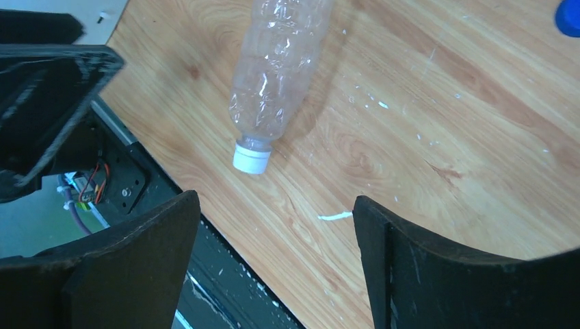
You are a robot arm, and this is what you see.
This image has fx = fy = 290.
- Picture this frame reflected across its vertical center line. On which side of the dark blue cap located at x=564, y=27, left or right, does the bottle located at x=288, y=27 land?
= right
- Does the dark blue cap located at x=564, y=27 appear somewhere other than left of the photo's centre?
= yes
